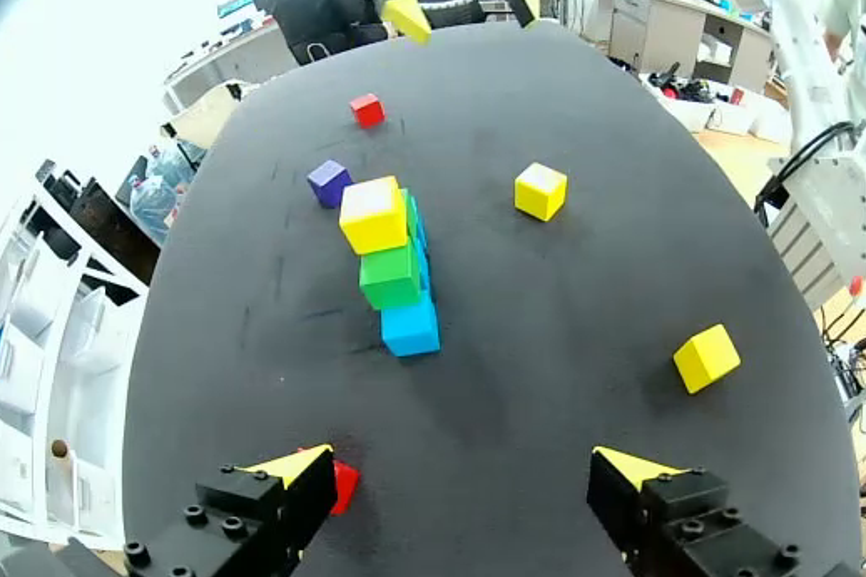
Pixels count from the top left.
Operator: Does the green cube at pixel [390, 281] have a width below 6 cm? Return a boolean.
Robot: true
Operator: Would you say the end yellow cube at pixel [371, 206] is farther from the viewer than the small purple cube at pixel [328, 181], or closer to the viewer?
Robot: closer
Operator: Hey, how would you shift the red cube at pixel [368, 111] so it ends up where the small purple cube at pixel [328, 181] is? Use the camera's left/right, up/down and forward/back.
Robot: left: 1.0 cm, down: 12.2 cm, back: 6.8 cm
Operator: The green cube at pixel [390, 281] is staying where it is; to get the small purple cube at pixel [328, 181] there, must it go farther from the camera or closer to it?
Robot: closer
